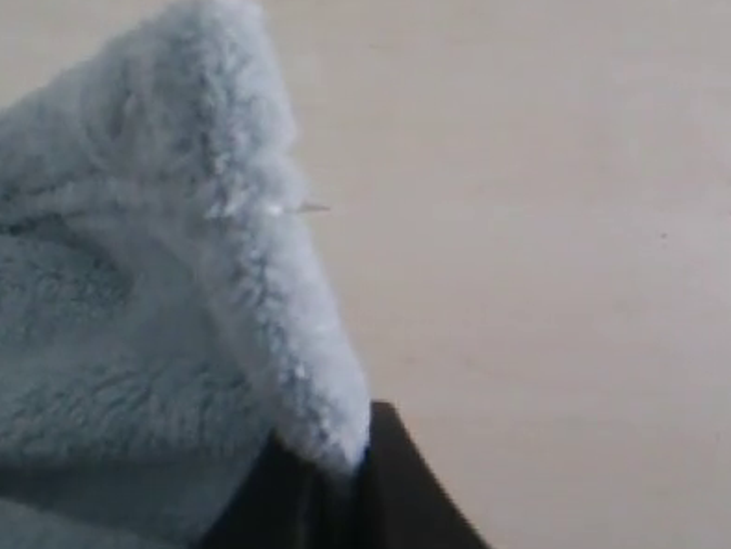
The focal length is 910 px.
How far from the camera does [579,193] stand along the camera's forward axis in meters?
0.350

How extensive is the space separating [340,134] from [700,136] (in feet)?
0.497

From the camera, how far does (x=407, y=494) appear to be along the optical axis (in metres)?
0.094

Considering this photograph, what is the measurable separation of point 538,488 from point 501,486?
0.62 inches

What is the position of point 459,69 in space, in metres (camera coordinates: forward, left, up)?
(0.330, -0.034, 0.075)

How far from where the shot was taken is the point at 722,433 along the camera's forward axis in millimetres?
379

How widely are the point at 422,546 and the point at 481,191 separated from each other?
10.24 inches

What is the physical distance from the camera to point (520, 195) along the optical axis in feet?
1.120

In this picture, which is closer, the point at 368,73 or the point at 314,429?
the point at 314,429

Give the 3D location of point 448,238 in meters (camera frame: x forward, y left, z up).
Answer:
(0.332, -0.030, 0.013)

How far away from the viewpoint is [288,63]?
0.308 meters

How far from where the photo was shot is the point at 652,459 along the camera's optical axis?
36.8cm

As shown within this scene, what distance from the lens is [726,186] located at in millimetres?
373

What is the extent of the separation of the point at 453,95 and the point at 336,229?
6.6cm

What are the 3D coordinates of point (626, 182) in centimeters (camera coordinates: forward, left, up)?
(35.7, -10.1, 3.6)

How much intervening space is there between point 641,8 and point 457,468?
0.621 feet

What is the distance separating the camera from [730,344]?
378 millimetres

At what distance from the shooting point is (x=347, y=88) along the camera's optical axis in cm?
31.5

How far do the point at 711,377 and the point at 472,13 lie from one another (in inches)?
6.89

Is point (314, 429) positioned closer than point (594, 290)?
Yes
